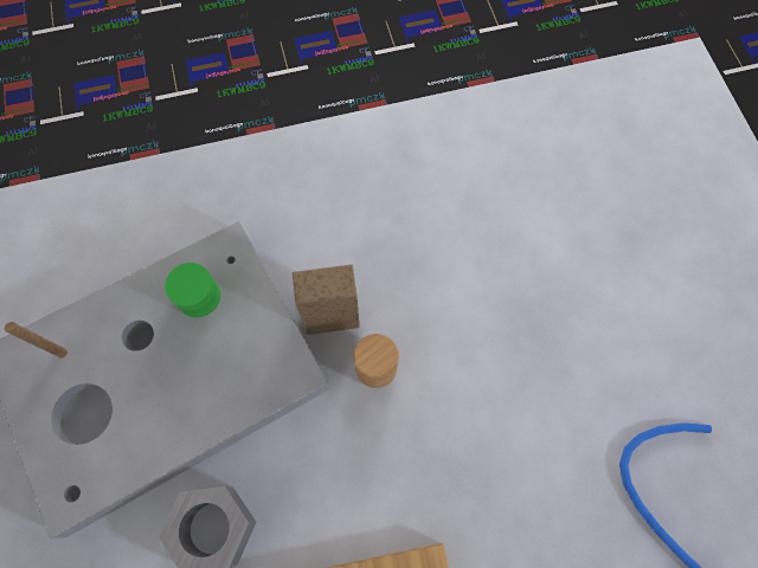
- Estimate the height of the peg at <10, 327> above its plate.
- 5.1 centimetres
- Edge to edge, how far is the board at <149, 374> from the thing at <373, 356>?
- 1.7 centimetres
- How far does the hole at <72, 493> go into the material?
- 0.7 centimetres
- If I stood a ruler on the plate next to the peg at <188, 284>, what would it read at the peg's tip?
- 2.1 centimetres
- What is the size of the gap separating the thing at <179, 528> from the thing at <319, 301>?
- 9.2 centimetres
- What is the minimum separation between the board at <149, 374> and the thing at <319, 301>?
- 0.3 centimetres
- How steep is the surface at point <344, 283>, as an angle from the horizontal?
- 0°
